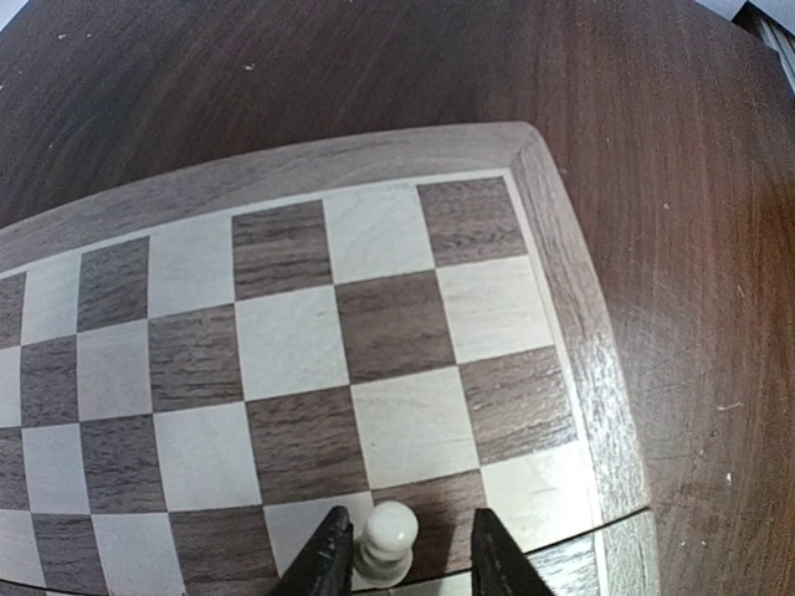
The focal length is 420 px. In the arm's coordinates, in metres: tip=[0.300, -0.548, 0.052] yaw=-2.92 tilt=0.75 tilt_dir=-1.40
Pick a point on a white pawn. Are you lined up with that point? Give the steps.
White pawn: at (381, 558)
Spot straight below the gripper: (413, 527)
Error right in the image ≈ -0.008 m
Error up in the image ≈ -0.006 m
Image right, in the arm's axes = (cos(yaw), sin(yaw)) = (cos(-2.92), sin(-2.92)) = (-0.976, -0.220)
Image up, in the arm's axes = (-sin(yaw), cos(yaw)) = (0.220, -0.976)
Move = error right × image right + error up × image up = -0.008 × (-0.976, -0.220) + (-0.006) × (0.220, -0.976) = (0.006, 0.008) m
New position = tip + move = (0.300, -0.548) + (0.006, 0.008) = (0.306, -0.540) m
Distance to move = √(0.006² + 0.008²) = 0.010 m
Lined up (within 0.02 m)? 0.010 < 0.02, so yes
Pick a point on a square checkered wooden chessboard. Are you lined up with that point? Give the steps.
Square checkered wooden chessboard: at (225, 375)
Spot straight below the gripper: (413, 527)
Error right in the image ≈ -0.054 m
Error up in the image ≈ 0.039 m
Image right, in the arm's axes = (cos(yaw), sin(yaw)) = (cos(-2.92), sin(-2.92)) = (-0.976, -0.220)
Image up, in the arm's axes = (-sin(yaw), cos(yaw)) = (0.220, -0.976)
Move = error right × image right + error up × image up = -0.054 × (-0.976, -0.220) + 0.039 × (0.220, -0.976) = (0.061, -0.026) m
New position = tip + move = (0.300, -0.548) + (0.061, -0.026) = (0.361, -0.574) m
Distance to move = √(0.061² + (-0.026)²) = 0.066 m
Lined up (within 0.02 m)? 0.066 ≥ 0.02, so no
